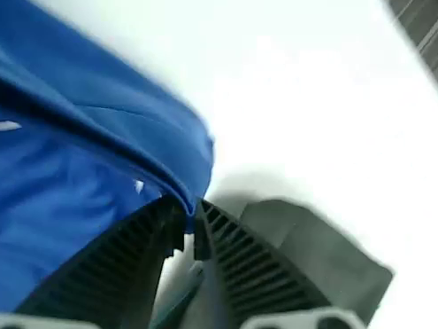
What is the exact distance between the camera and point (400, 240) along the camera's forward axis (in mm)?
395

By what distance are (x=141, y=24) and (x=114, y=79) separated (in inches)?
1.92

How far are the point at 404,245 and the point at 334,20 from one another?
0.225 m

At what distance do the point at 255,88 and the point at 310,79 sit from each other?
53 mm

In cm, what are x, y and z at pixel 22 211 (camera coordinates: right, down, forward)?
(-12.2, 2.9, 24.6)

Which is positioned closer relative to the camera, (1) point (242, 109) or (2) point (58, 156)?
(2) point (58, 156)

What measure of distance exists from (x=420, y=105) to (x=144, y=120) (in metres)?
0.281

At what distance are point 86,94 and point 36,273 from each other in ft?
0.383

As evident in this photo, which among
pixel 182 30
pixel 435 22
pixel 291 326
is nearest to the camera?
pixel 291 326

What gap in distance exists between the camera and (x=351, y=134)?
36.3cm

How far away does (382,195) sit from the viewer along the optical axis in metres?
0.382

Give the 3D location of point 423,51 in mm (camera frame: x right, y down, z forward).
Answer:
(703, -390, 1384)

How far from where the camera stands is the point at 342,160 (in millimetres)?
360

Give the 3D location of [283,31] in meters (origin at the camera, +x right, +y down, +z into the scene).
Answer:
(0.053, -0.110, 0.328)

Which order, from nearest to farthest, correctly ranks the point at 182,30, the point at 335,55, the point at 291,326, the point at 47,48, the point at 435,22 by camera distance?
the point at 291,326 < the point at 47,48 < the point at 182,30 < the point at 335,55 < the point at 435,22

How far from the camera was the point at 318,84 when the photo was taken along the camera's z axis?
34.5 centimetres

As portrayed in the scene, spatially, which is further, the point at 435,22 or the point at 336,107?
the point at 435,22

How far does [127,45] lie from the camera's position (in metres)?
0.277

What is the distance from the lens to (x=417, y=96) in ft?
1.292

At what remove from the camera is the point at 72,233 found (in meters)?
0.259

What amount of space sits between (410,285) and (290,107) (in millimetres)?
224

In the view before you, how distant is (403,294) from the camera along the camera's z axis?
402 mm

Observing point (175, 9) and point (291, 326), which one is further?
point (175, 9)
